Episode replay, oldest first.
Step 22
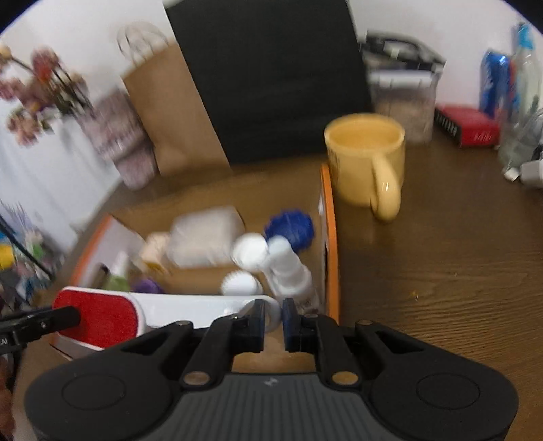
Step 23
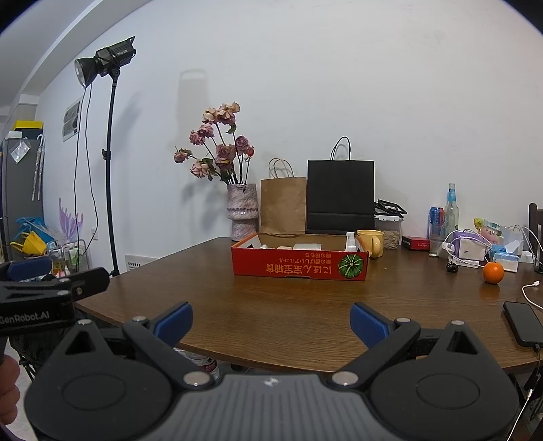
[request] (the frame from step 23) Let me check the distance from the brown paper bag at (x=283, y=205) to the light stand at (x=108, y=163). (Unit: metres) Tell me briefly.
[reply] That's roughly 0.844 m.
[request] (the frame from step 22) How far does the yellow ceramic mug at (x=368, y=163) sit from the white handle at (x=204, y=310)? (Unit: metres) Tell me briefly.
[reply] My estimate is 0.183 m.
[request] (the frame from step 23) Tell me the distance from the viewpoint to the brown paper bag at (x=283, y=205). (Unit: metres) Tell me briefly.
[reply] The depth is 1.023 m.
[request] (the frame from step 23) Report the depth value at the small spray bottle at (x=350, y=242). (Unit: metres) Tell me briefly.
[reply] I'd say 0.654 m.
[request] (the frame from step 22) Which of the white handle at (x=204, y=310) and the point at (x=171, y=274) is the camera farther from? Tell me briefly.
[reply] The point at (x=171, y=274) is the more distant one.
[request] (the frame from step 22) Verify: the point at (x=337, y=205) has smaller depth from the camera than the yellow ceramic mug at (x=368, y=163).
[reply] no
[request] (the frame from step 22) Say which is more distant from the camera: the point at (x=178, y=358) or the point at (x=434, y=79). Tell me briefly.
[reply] The point at (x=434, y=79) sits farther back.
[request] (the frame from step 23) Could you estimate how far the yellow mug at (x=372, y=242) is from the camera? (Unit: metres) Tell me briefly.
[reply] I'd estimate 0.757 m.
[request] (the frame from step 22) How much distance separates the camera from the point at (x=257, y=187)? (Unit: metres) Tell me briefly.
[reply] Roughly 0.296 m from the viewpoint.
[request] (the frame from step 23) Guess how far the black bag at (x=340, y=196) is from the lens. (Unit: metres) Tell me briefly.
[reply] Approximately 0.900 m.
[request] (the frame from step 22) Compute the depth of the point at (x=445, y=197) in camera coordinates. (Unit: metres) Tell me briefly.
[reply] Depth: 0.216 m.
